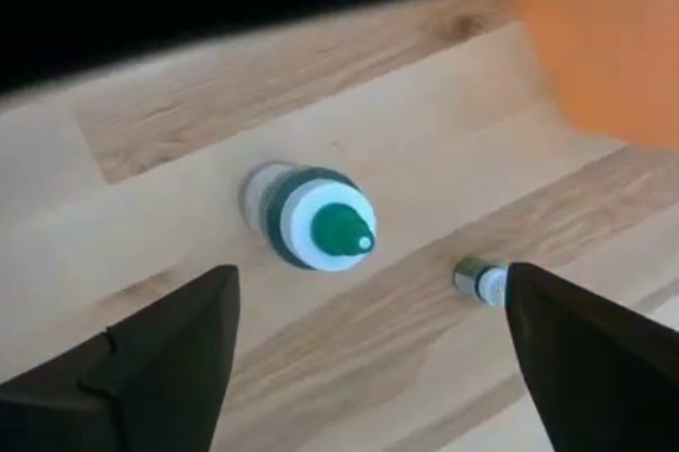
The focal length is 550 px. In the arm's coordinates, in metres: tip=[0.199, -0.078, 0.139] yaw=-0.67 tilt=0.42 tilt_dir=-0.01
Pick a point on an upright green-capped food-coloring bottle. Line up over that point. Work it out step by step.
Upright green-capped food-coloring bottle: pixel (323, 219)
Where the gripper would land: (307, 250)
Error right in the image ≈ 0.005 m
Error up in the image ≈ 0.009 m
Image right, in the arm's axes = (cos(yaw), sin(yaw)) = (cos(-0.67), sin(-0.67)) = (0.784, -0.621)
Image up, in the arm's axes = (-sin(yaw), cos(yaw)) = (0.621, 0.784)
Move = error right · image right + error up · image up = 0.005 · (0.784, -0.621) + 0.009 · (0.621, 0.784) = (0.010, 0.004) m
Target = tip + move = (0.199, -0.078) + (0.010, 0.004) = (0.209, -0.074) m
Distance to move = √(0.010² + 0.004²) = 0.011 m
Lined up to begin with (within 0.02 m)? 0.011 < 0.02, so yes
